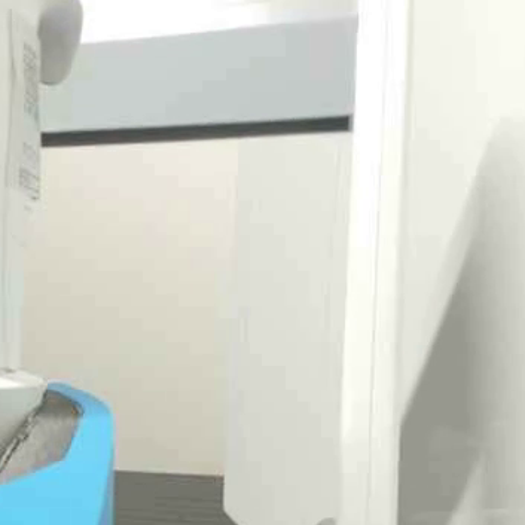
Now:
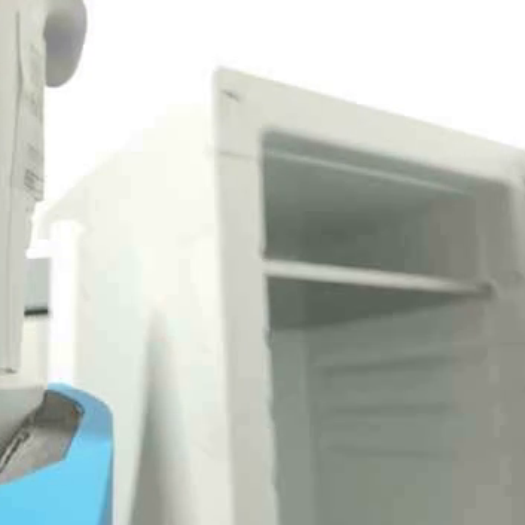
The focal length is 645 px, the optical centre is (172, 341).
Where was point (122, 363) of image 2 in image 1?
[410, 210]
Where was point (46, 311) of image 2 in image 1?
[347, 122]
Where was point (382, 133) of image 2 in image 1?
out of view
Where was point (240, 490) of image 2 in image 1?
out of view
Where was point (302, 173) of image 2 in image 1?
out of view
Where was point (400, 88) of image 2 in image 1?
out of view
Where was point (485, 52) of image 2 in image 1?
out of view
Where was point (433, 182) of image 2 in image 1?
out of view
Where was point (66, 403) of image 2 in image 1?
on the gripper
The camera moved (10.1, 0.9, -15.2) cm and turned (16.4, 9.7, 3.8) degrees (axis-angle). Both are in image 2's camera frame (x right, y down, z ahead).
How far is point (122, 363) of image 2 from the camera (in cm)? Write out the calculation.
In image 1: (410, 210)
Lens distortion: small
Without the rotation = (410, 210) rotated by (-16.4, -9.7, -3.8) degrees = (286, 387)
Shift in x = 286 - 122 = 164 px
Pixels from centre = 286 - 172 = 114 px
Depth = (focal length * move right - pixels from centre * move ahead) / shift = (645 * 10.1 - 114 * (-15.2)) / 164 = (6514.5 - (-1732.8)) / 164 = 8247.3 / 164 = 50.3 cm
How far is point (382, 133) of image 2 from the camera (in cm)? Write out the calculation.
In image 1: out of view, so can't triangulate
Estimated depth ≈ 47.6 cm
